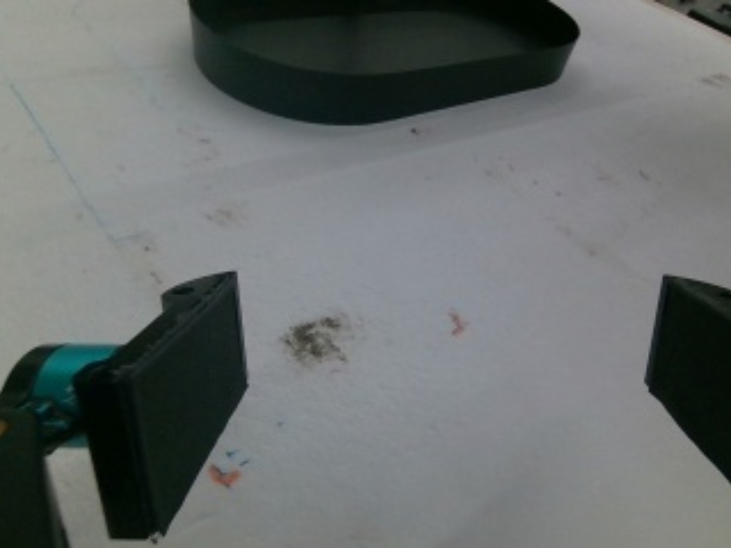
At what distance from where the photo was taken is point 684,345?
0.086 meters

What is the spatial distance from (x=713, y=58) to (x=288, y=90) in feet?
1.580

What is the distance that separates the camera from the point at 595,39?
463mm

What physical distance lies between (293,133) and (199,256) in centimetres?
10.1

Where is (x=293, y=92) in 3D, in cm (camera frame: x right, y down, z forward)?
(-3.7, -9.5, 26.2)

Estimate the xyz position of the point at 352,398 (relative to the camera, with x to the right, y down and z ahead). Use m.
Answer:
(-0.004, 0.042, 0.167)

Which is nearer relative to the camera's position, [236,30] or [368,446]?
[368,446]

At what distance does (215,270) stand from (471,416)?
11.0cm

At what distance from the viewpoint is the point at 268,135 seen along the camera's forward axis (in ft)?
0.863

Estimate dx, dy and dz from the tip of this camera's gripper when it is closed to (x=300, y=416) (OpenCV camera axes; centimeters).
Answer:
(-3.8, 3.8, 4.7)

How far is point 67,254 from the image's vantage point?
191 millimetres

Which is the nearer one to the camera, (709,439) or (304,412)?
(709,439)

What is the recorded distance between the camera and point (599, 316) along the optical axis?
0.689 feet

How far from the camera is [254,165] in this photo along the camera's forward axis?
0.244m

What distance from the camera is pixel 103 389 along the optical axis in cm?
6.3

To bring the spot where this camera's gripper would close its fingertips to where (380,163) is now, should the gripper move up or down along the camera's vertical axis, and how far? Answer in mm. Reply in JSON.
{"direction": "up", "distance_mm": 66}

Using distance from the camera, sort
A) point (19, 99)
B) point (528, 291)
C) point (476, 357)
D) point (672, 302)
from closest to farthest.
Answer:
point (672, 302) → point (476, 357) → point (528, 291) → point (19, 99)

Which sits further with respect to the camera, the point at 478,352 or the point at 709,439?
the point at 478,352

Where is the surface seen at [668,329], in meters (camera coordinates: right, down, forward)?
(0.058, 0.011, 0.091)

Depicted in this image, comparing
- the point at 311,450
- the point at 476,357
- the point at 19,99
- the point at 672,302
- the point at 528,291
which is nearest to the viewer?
the point at 672,302

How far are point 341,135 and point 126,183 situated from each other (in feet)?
0.363

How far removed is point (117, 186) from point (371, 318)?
12.5 cm

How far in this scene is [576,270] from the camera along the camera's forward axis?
228 mm

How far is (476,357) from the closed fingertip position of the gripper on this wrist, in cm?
8.1

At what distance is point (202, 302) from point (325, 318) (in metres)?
0.105

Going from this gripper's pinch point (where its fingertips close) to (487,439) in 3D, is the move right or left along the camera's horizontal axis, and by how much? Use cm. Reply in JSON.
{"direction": "right", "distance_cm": 2.4}

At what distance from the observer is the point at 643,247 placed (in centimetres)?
24.9
